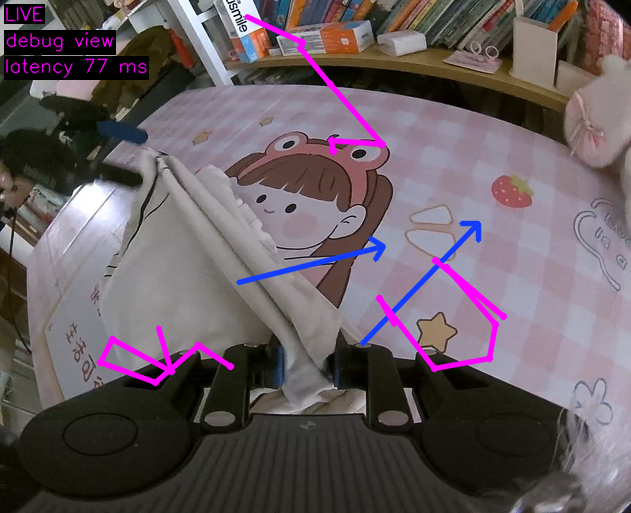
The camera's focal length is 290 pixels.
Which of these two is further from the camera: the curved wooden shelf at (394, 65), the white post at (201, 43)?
The white post.

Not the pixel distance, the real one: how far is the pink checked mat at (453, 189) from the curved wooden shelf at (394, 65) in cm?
21.0 centimetres.

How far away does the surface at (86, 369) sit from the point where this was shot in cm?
22.4 centimetres.

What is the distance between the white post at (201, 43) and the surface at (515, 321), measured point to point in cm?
63.7 centimetres.

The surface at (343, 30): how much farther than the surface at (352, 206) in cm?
7.5 centimetres.

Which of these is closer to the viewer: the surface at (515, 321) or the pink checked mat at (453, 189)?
The surface at (515, 321).

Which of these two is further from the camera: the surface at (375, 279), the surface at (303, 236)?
The surface at (303, 236).

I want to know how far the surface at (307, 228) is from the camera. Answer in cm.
23.4 centimetres.

